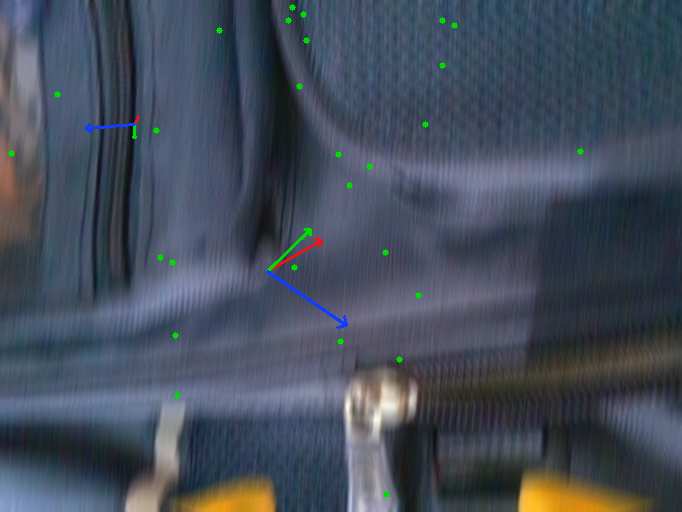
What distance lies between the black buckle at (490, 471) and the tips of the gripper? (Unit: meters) around 0.029 m
